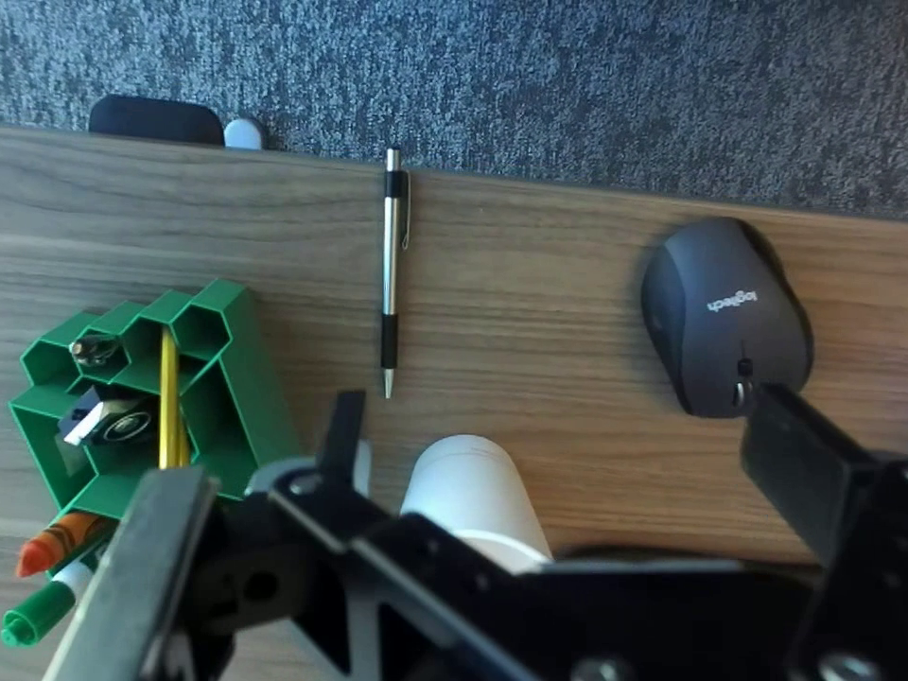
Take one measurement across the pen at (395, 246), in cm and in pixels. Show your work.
True size ≈ 12.5 cm
Edge pixels: (391, 395), (398, 150)
Size in pixels = sqrt((398 - 391)^2 + (395 - 150)^2) = 245 px
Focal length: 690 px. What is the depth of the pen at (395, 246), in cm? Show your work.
Distance = focal length * true size / size in pixels = 690 * 12.5 / 245 = 35.2 cm
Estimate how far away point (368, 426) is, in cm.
37.3
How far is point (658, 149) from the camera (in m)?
1.02
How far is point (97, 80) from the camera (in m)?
1.00
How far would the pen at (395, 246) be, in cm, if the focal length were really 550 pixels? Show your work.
Distance = focal length * true size / size in pixels = 550 * 12.5 / 245 = 28.1 cm
